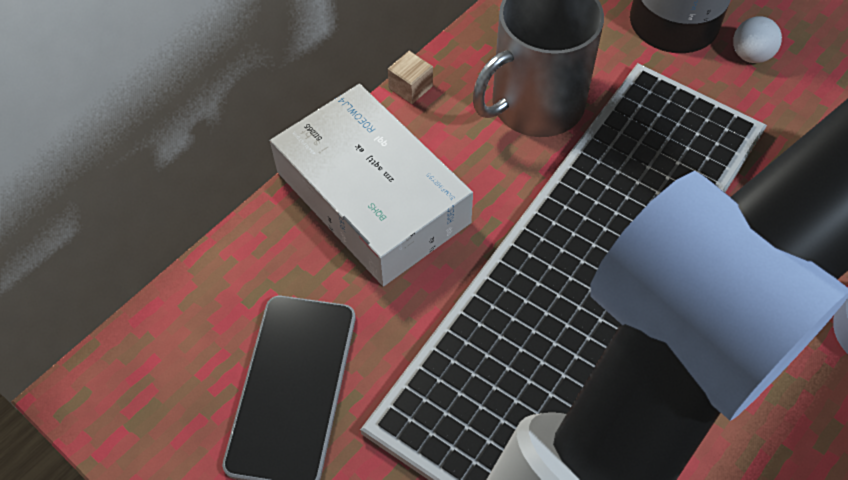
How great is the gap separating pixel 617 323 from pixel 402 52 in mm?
935

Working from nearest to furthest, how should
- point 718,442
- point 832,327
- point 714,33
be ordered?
point 718,442 → point 832,327 → point 714,33

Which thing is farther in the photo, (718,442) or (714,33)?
(714,33)

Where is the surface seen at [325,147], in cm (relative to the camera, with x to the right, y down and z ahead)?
(-8.3, -7.7, 79.0)

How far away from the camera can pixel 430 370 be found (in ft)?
2.358

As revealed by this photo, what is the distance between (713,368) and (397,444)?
1.459 feet

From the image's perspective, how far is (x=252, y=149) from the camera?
4.567 ft

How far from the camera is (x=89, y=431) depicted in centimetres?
71.3

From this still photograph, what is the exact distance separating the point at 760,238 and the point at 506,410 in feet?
1.456

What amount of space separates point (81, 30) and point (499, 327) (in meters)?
0.580

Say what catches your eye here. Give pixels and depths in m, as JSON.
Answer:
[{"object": "mug", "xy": [541, 76], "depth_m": 0.785}, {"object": "phone", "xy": [290, 391], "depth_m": 0.720}]

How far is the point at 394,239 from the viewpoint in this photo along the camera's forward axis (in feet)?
2.437

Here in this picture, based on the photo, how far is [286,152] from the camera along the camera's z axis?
0.788m

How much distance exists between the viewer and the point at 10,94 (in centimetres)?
98.1

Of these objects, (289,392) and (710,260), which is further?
(289,392)

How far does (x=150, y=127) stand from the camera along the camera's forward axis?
1184 millimetres

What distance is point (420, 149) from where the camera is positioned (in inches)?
31.03

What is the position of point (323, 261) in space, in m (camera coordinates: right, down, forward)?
(-0.084, 0.018, 0.789)
